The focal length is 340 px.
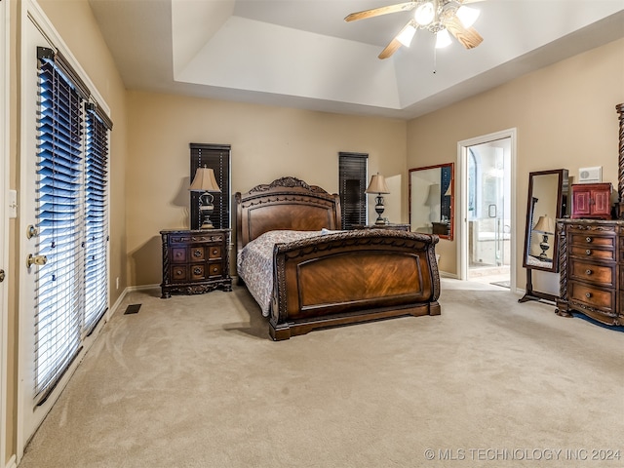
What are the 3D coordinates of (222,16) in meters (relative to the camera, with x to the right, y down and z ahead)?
(-1.00, -2.44, 3.79)

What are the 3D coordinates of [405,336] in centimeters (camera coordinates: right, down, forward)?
(77, 85, 278)

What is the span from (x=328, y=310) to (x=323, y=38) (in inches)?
143

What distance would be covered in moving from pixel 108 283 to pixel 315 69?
371 centimetres

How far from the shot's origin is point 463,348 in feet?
8.38

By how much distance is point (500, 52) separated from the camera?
3760mm

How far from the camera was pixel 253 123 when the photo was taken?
5137 millimetres

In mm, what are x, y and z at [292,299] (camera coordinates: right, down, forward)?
(-164, 539, 2766)

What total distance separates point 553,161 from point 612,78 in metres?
0.91

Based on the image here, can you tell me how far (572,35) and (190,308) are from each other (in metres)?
4.67

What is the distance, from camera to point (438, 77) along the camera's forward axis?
15.1ft

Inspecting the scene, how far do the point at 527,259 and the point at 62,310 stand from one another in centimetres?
460

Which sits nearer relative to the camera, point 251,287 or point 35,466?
point 35,466

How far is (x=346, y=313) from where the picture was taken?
3.01 metres

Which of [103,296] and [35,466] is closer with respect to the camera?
[35,466]

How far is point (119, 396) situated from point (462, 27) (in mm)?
3570

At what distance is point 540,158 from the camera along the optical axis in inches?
158

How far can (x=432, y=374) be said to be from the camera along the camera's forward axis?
2.14m

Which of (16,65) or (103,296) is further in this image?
(103,296)

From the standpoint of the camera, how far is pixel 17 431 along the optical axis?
1397mm

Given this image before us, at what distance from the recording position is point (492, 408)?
1776 mm

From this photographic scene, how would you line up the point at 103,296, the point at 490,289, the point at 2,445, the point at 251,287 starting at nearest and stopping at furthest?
1. the point at 2,445
2. the point at 103,296
3. the point at 251,287
4. the point at 490,289

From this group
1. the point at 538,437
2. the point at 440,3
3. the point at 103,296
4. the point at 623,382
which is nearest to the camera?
the point at 538,437
